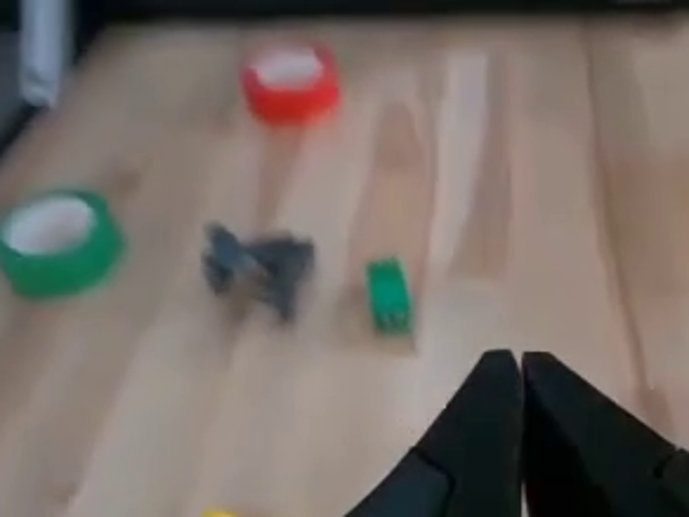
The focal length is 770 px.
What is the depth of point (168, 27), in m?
0.60
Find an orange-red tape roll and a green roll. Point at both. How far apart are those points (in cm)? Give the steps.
Orange-red tape roll: pixel (289, 79), depth ≈ 49.4 cm
Green roll: pixel (57, 239), depth ≈ 39.2 cm
Gap in the image plane ≈ 14.3 cm
Depth gap = 49.4 - 39.2 = 10.2 cm
Straight-line distance = √(gap in the image plane² + depth gap²) = √(14.3² + 10.2²) = 17.6 cm
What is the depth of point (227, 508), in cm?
30.3
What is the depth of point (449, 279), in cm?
39.2
